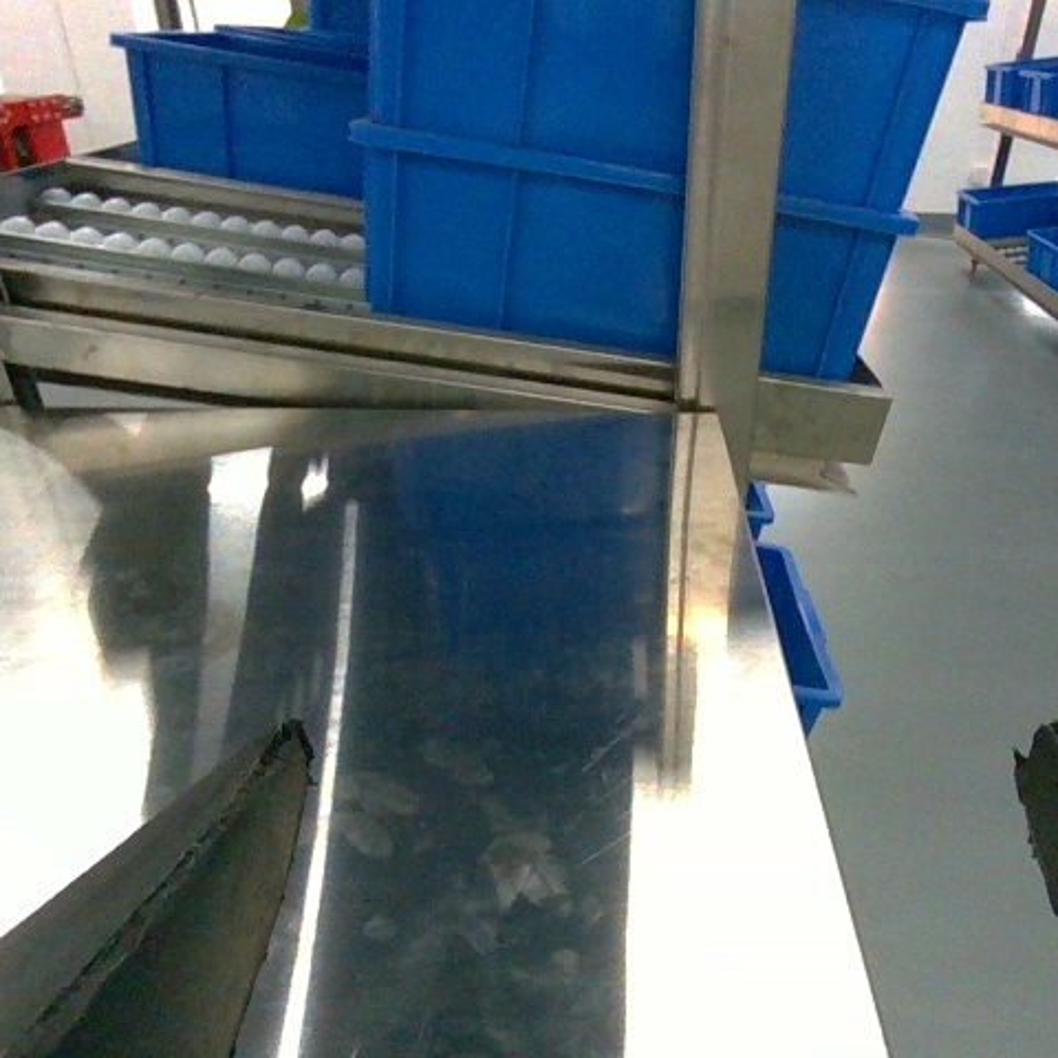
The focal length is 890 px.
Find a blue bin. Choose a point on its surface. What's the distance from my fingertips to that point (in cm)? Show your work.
Where the fingertips would meet: pixel (657, 748), depth ≈ 10.1 cm
Blue bin: pixel (832, 247), depth ≈ 75.0 cm
Forward = object depth − fingertip depth = 75.0 − 10.1 = 64.9 cm
Right of the fingertips ≈ 20.7 cm
Down from the fingertips ≈ -27.9 cm
Total distance = √(forward² + right² + down²) = √(64.9² + 20.7² + (-27.9)²) = 73.6 cm
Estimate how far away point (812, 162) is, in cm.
71.7
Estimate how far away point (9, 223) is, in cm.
95.1
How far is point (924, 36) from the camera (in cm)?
66.4
